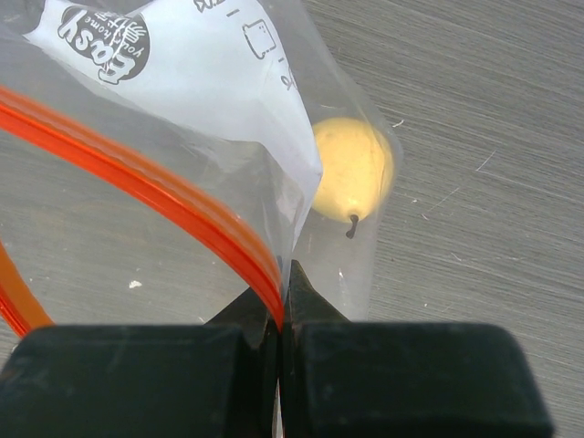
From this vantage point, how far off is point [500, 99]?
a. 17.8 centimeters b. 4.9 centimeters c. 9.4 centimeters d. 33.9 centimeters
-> d
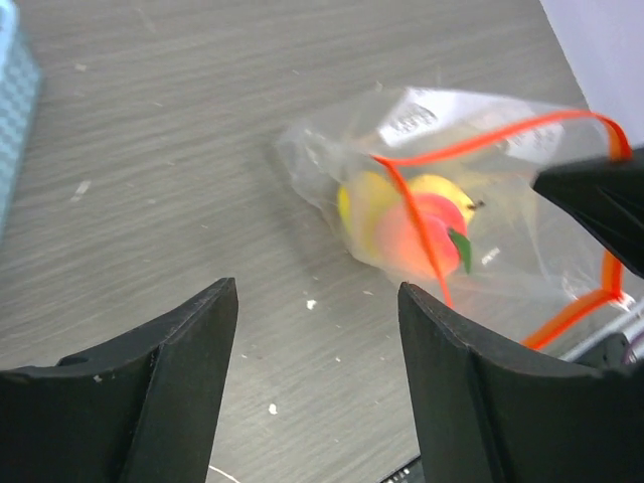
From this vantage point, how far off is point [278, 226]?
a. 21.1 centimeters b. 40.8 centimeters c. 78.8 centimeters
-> b
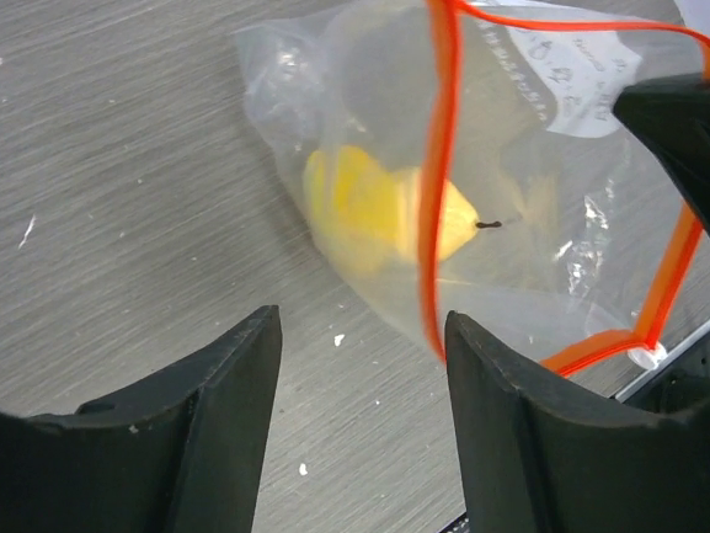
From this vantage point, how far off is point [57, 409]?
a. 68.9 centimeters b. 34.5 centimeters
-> b
